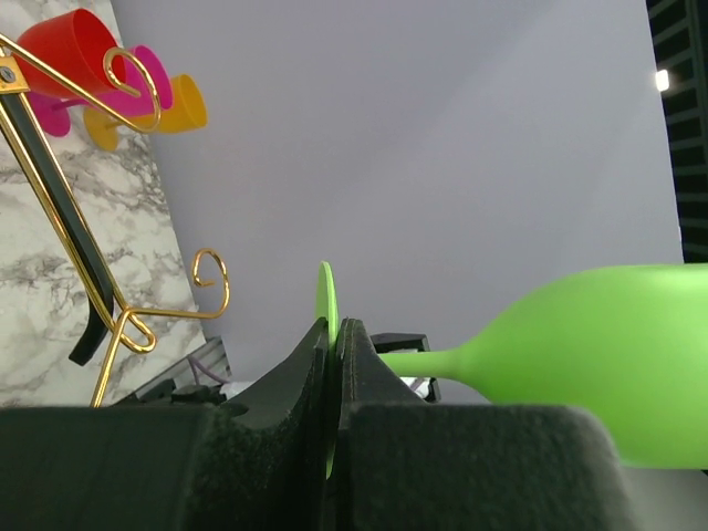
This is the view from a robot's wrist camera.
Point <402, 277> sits 85.8 cm from the camera.
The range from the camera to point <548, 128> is 78.6 cm.
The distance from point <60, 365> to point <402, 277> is 57.1 cm.
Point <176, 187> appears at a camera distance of 88.6 cm.
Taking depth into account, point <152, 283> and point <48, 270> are 21.2 cm apart.
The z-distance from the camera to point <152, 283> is 74.7 cm.
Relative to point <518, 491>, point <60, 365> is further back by 49.5 cm.
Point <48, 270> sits 53.9 cm from the camera.
